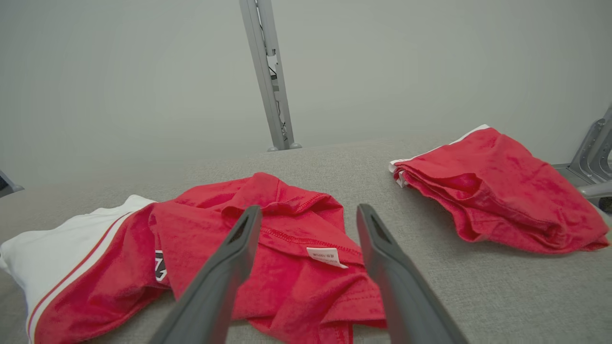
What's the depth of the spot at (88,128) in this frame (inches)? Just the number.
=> 27.4
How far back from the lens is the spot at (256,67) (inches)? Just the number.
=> 24.4
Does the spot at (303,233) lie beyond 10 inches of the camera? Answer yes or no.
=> no
